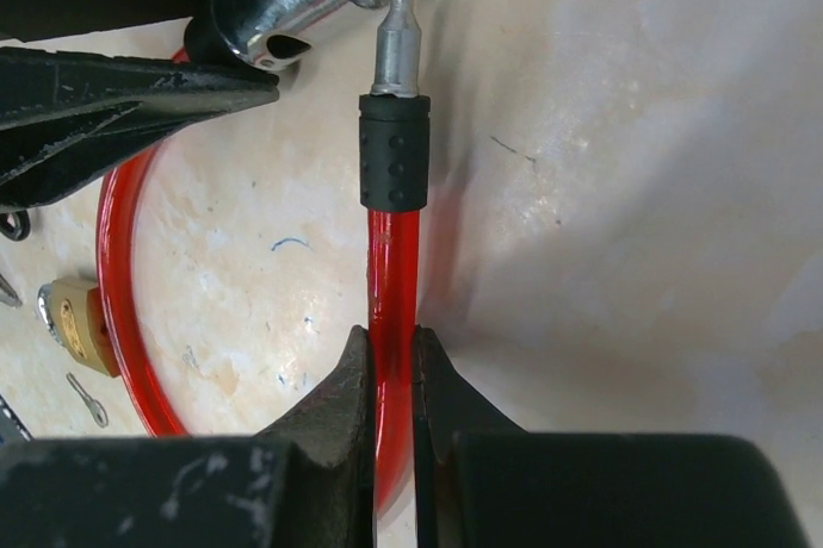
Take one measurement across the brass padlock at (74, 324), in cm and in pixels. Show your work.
Actual span ≈ 4.7 cm
Edge pixels: (63, 279), (86, 366)
Span in the image = √((86 − 63)² + (366 − 279)²) = 90 px
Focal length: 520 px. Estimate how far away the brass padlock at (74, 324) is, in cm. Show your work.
Distance from the camera = focal length × actual span ÷ span in the image = 520 × 4.7 ÷ 90 = 27.2 cm
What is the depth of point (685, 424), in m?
0.118
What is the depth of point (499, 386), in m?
0.143
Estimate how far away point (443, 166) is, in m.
0.131
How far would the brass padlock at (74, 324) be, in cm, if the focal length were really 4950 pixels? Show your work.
Distance from the camera = focal length × actual span ÷ span in the image = 4950 × 4.7 ÷ 90 = 258.5 cm
